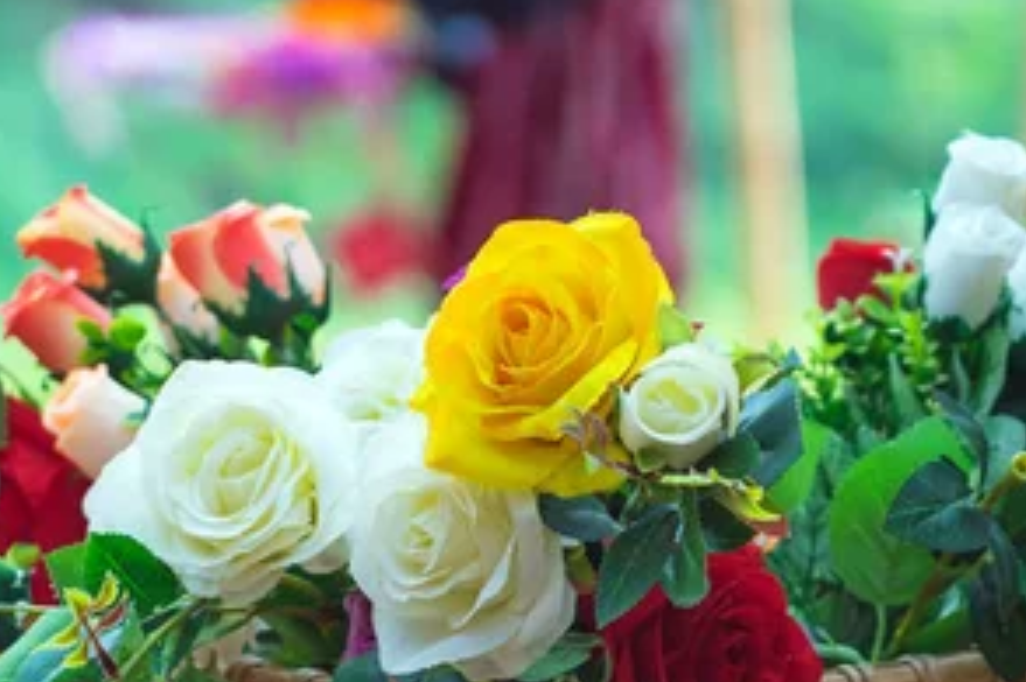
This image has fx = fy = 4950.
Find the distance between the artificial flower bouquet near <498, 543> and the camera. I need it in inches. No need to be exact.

79 in

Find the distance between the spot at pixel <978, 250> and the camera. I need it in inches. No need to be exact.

86 in

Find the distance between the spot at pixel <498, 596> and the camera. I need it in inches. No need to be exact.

79 in

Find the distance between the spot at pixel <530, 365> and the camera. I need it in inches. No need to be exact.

78 in

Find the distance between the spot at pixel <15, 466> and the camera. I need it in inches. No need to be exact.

92 in

